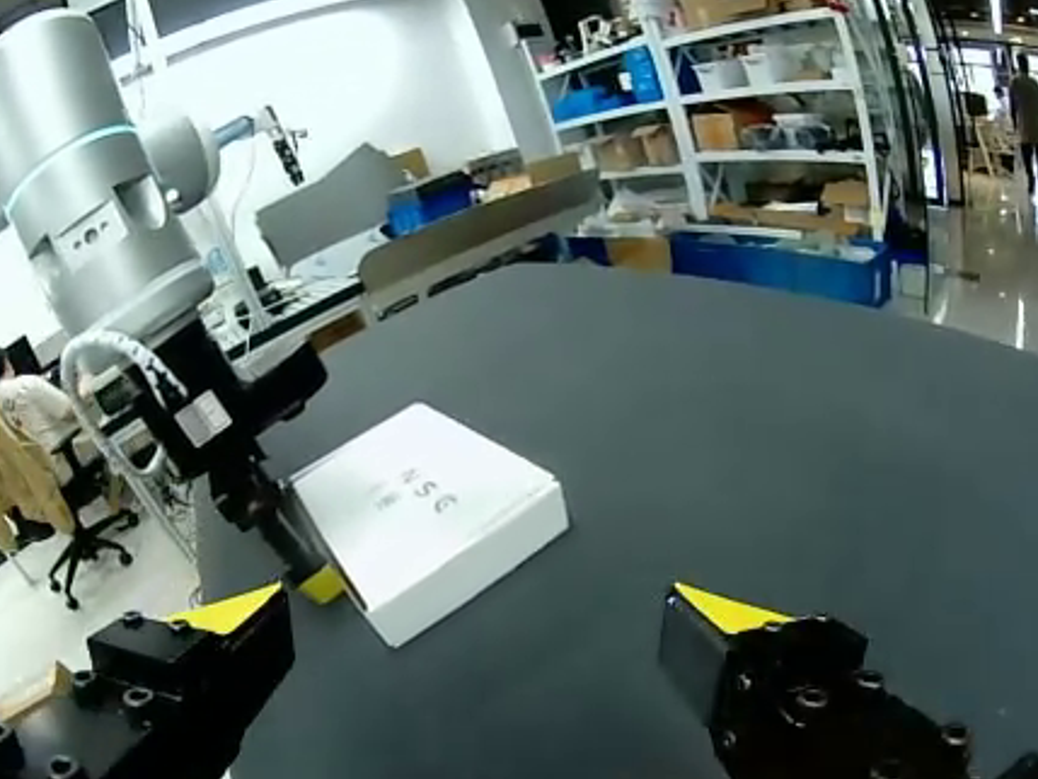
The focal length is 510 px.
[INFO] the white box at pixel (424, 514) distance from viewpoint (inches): 12.6
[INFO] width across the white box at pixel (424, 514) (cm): 13.6
